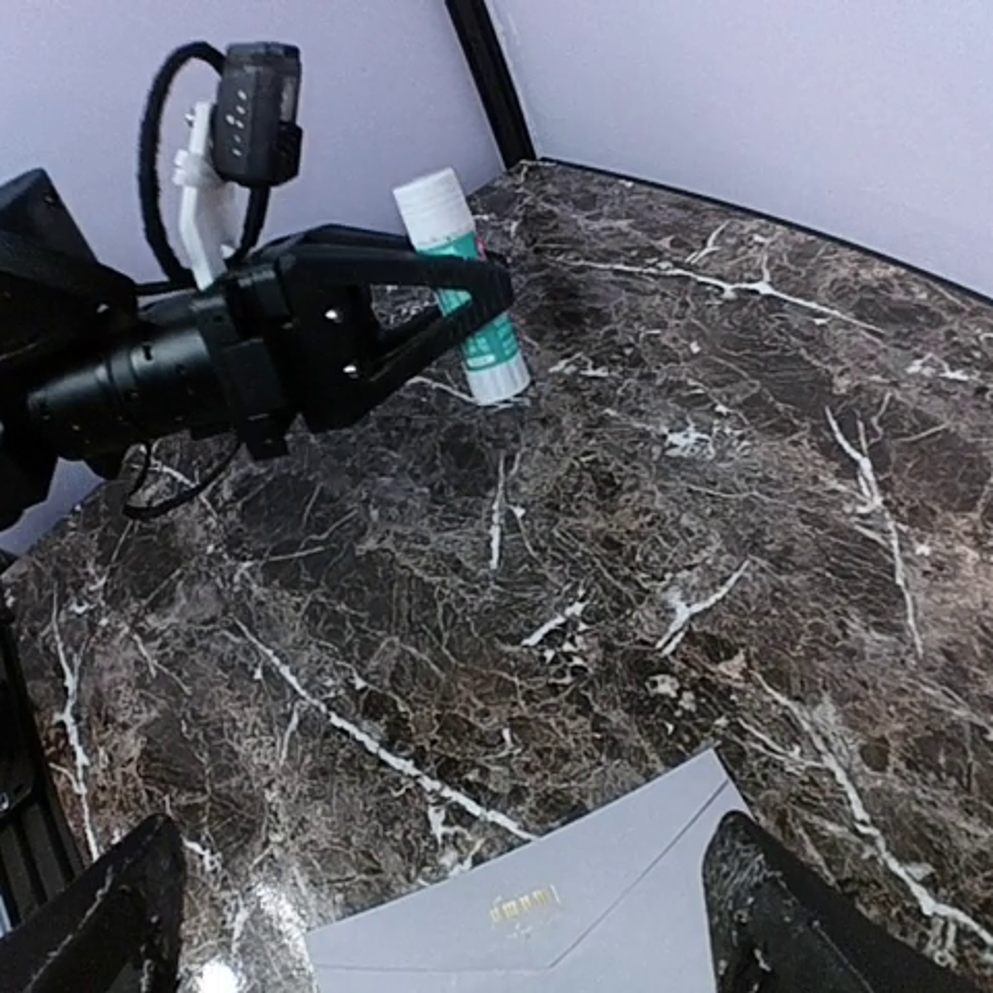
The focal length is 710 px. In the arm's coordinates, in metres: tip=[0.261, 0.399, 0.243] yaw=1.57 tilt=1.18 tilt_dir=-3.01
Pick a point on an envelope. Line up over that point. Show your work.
Envelope: pixel (592, 909)
Spot straight below the gripper: (607, 949)
Gap right in the image ≈ -0.005 m
Gap up in the image ≈ 0.020 m
Image right, in the arm's axes = (cos(yaw), sin(yaw)) = (cos(1.57), sin(1.57)) = (0.001, 1.000)
Image up, in the arm's axes = (-sin(yaw), cos(yaw)) = (-1.000, 0.001)
Move = gap right × image right + gap up × image up = -0.005 × (0.001, 1.000) + 0.020 × (-1.000, 0.001) = (-0.020, -0.005) m
Goal = tip + move = (0.261, 0.399) + (-0.020, -0.005) = (0.241, 0.394) m
Length of the move = √((-0.020)² + (-0.005)²) = 0.021 m
Lined up before the move (within 0.02 m)? 0.021 ≥ 0.02, so no
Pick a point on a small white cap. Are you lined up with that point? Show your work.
Small white cap: pixel (431, 205)
Spot straight below the gripper: (607, 949)
Gap right in the image ≈ -0.006 m
Gap up in the image ≈ 0.209 m
Image right, in the arm's axes = (cos(yaw), sin(yaw)) = (cos(1.57), sin(1.57)) = (0.001, 1.000)
Image up, in the arm's axes = (-sin(yaw), cos(yaw)) = (-1.000, 0.001)
Move = gap right × image right + gap up × image up = -0.006 × (0.001, 1.000) + 0.209 × (-1.000, 0.001) = (-0.209, -0.006) m
Goal = tip + move = (0.261, 0.399) + (-0.209, -0.006) = (0.052, 0.393) m
Length of the move = √((-0.209)² + (-0.006)²) = 0.209 m
Lined up (within 0.02 m)? 0.209 ≥ 0.02, so no
